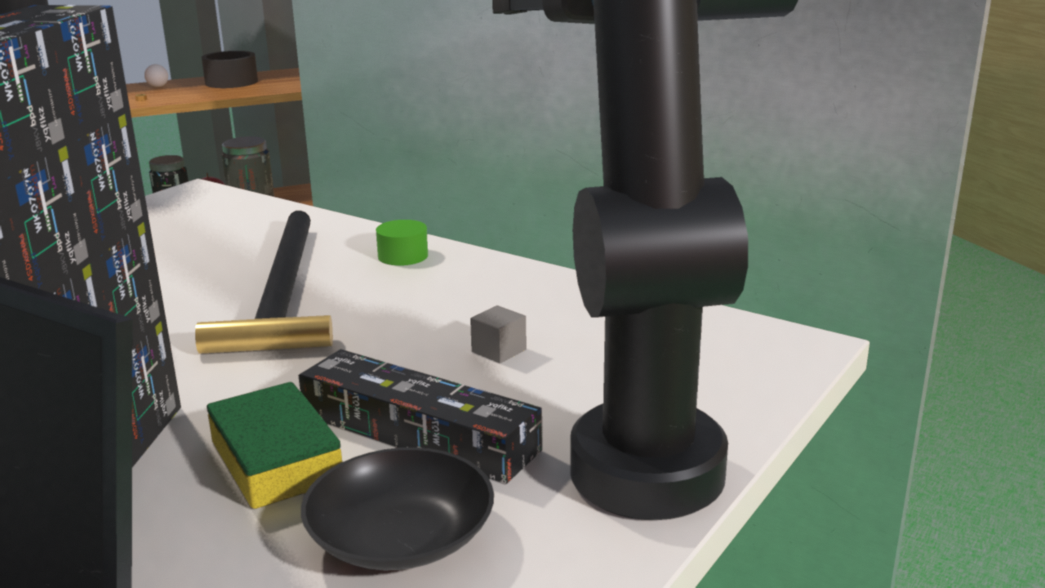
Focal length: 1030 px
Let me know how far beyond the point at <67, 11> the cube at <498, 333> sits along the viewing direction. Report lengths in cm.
19.0 centimeters
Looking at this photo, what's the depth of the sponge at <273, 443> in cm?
68.2 centimeters
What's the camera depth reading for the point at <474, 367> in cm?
84.2 centimeters
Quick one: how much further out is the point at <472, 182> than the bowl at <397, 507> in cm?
66.9 centimeters
